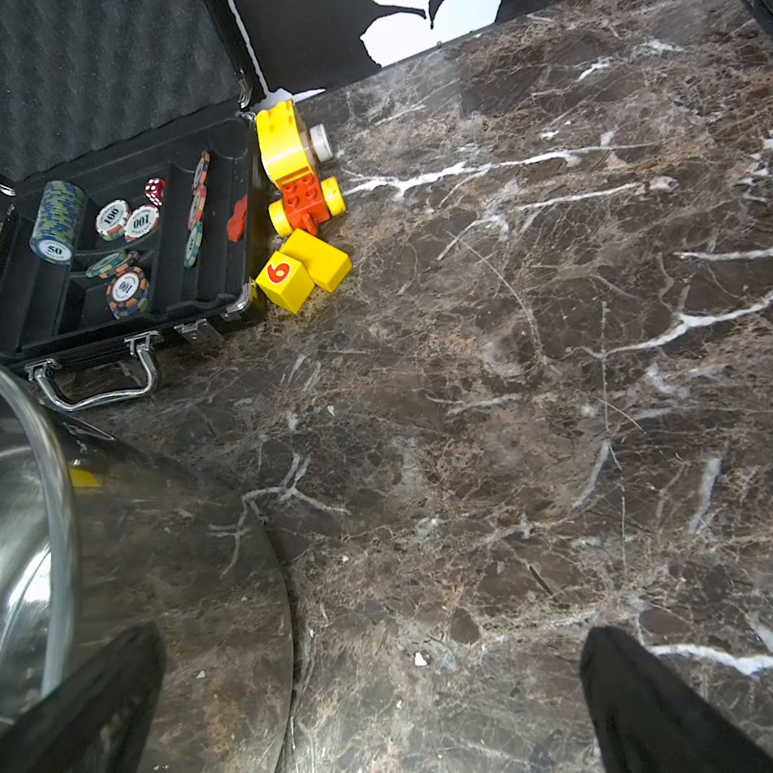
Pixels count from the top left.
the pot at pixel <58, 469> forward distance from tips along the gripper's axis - 5.4 cm
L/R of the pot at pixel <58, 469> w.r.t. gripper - Left
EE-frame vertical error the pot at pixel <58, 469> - Up by 0.4 cm
